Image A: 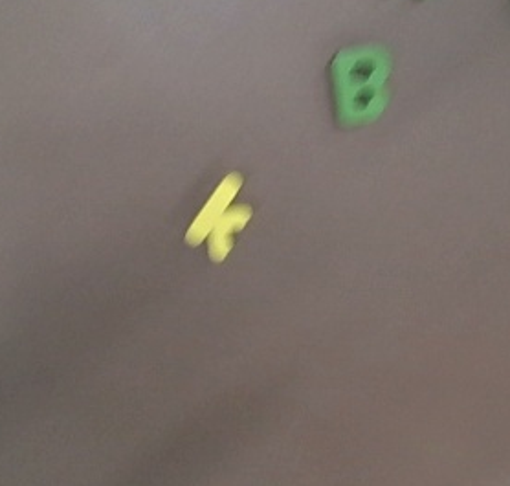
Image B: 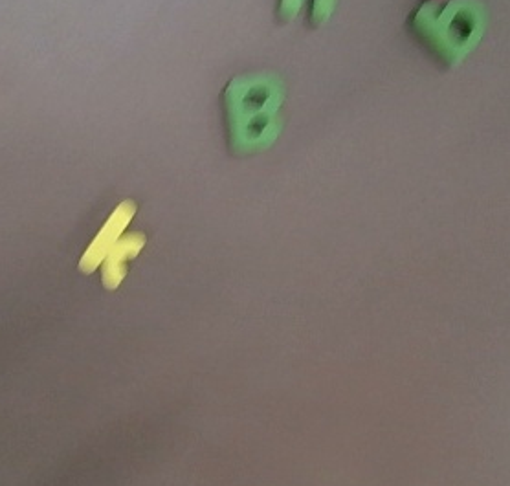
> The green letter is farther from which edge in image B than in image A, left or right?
Right.
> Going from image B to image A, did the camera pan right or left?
Left.
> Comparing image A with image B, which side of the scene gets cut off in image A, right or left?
Right.
